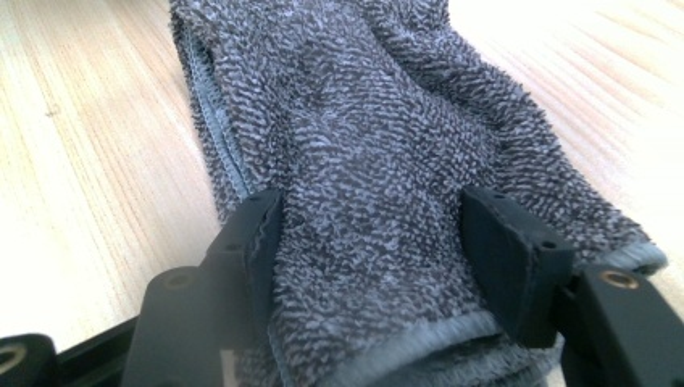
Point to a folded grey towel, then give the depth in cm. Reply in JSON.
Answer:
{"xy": [363, 105], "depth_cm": 10.1}

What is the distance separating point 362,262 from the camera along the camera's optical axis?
80mm

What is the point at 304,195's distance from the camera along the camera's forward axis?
9.0 cm

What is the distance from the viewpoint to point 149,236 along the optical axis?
114 mm

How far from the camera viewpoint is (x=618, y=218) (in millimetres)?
83

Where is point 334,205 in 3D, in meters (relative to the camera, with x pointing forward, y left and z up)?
(0.088, 0.002, -0.003)

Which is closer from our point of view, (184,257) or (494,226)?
(494,226)

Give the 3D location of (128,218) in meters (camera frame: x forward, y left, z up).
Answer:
(0.117, 0.071, -0.009)

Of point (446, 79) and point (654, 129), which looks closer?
point (446, 79)

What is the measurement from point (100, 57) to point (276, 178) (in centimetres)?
11.6

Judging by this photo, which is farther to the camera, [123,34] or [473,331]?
[123,34]

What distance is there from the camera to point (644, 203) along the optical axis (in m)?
0.12

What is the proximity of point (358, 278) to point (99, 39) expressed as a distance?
16.0cm

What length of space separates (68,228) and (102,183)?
0.02m

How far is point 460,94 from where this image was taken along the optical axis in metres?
0.11

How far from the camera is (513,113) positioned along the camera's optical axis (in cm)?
9.9

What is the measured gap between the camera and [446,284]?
0.255 feet
